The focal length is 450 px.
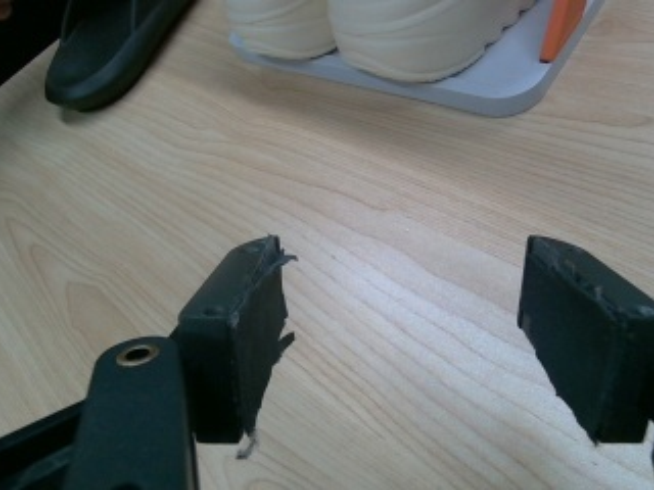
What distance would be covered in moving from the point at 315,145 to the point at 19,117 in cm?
32.2

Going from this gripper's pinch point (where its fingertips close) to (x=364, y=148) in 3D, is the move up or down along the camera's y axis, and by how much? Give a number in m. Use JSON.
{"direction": "up", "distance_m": 0.060}

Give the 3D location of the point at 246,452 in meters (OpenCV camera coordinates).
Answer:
(-0.031, 0.082, 0.179)

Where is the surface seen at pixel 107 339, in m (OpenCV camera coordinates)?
(-0.113, 0.049, 0.241)

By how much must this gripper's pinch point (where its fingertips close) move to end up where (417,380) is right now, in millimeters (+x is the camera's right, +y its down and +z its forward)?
(16, 46, 58)

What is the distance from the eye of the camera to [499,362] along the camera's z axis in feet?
0.527

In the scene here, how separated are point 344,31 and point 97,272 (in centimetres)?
19.6

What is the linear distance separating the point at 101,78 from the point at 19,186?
104 millimetres

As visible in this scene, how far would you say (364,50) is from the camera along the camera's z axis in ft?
0.746

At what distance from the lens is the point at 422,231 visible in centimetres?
20.4

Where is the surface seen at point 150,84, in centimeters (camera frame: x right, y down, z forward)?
(-14.2, -13.0, 37.3)

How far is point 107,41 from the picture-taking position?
0.386 meters

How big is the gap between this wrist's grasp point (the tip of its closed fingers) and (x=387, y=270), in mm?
89

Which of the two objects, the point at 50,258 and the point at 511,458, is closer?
the point at 511,458

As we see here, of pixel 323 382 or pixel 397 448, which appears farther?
pixel 323 382

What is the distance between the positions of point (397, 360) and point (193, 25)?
1.186ft

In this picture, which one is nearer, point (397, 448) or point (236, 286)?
point (236, 286)

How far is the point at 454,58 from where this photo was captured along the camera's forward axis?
222mm

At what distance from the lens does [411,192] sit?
218 mm

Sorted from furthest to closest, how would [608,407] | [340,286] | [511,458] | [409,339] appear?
[340,286]
[409,339]
[511,458]
[608,407]

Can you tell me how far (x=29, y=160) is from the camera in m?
0.375

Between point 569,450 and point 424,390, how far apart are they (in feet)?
0.171

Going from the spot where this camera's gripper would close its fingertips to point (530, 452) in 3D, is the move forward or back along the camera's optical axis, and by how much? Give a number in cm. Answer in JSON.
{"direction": "forward", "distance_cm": 3.1}

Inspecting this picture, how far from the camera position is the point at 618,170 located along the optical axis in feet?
0.597

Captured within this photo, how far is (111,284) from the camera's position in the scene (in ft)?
0.860

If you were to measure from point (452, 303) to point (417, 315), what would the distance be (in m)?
0.015

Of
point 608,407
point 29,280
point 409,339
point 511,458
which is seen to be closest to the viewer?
point 608,407
